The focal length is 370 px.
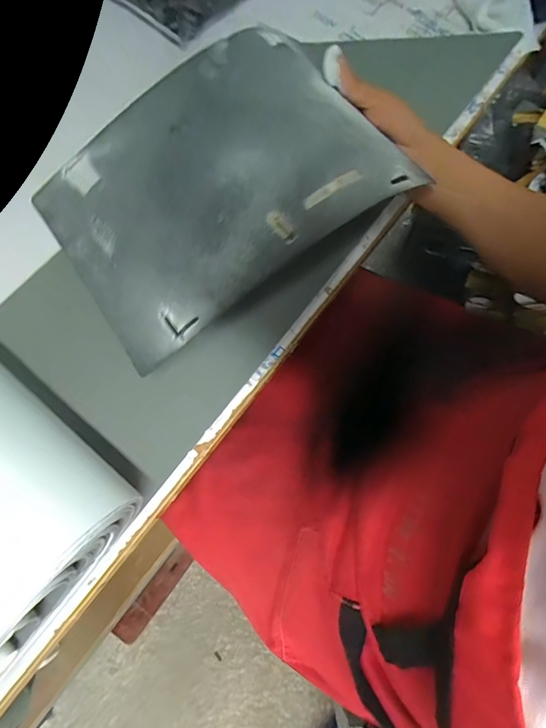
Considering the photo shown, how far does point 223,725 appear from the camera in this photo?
3.041 ft

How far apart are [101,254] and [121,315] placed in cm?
6.5

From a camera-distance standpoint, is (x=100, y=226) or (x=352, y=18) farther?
(x=352, y=18)

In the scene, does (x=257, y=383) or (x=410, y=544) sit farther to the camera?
(x=257, y=383)

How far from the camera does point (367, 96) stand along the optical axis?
36.9cm

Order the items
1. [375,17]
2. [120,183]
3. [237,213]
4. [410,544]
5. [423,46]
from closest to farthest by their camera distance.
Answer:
[410,544], [237,213], [120,183], [423,46], [375,17]

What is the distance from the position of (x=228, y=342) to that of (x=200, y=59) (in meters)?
0.277

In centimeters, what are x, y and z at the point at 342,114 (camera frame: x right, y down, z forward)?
(6.4, -23.1, 34.7)

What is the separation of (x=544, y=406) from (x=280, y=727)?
112.5cm

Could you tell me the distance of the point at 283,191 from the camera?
12.53 inches

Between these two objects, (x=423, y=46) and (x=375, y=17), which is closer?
(x=423, y=46)

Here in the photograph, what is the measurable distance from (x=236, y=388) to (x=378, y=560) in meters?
0.243

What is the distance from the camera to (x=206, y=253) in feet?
1.068

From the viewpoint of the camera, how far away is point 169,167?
0.341m

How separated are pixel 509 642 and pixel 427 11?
0.770 m

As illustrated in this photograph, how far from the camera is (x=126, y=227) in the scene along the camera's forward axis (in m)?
0.351

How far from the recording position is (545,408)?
0.232m

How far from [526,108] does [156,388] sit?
0.804m

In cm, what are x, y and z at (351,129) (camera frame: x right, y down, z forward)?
(7.1, -21.1, 33.8)

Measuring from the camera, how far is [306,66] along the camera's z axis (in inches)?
14.53

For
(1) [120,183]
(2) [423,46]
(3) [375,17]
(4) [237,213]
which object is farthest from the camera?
(3) [375,17]

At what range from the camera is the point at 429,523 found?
0.278 m

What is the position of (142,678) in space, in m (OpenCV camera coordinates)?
(-0.332, 0.803, 0.955)
